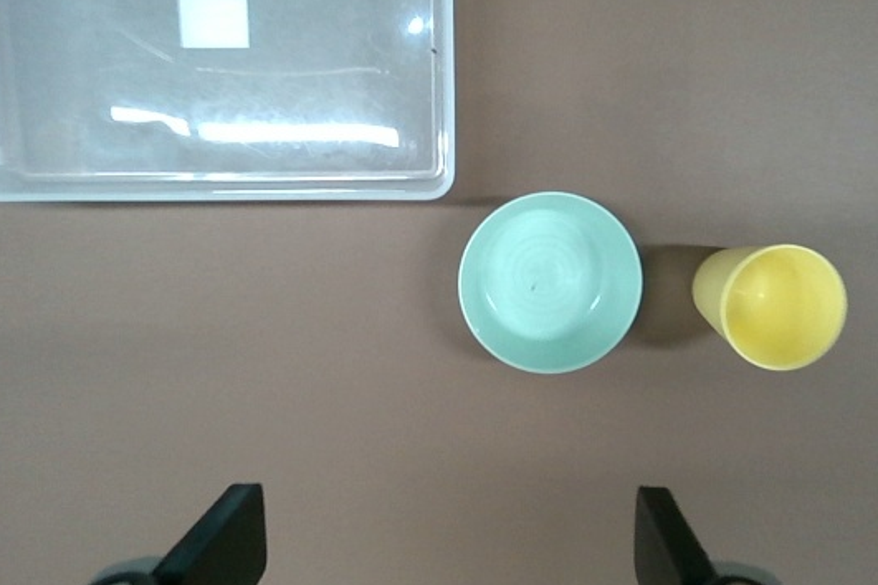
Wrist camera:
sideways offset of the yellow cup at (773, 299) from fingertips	20.8 cm to the right
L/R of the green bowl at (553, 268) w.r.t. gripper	right
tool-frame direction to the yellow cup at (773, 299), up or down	up
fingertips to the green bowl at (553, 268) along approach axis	29.7 cm
